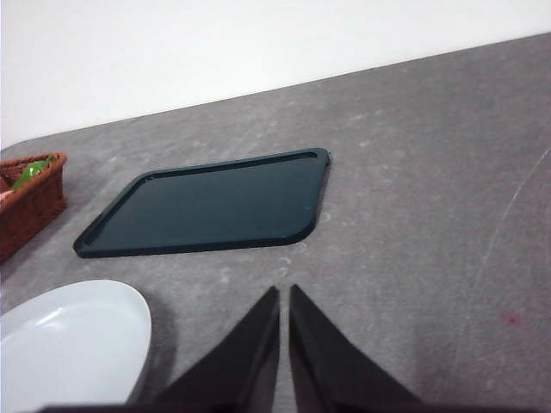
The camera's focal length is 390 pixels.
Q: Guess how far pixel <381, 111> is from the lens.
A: approximately 20.0 inches
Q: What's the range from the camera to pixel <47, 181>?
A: approximately 18.7 inches
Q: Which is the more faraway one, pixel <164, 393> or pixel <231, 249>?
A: pixel <231, 249>
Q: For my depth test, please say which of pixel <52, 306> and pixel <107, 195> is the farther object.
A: pixel <107, 195>
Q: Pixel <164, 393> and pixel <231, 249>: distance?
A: approximately 11.1 inches
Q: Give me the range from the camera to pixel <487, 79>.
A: approximately 19.7 inches
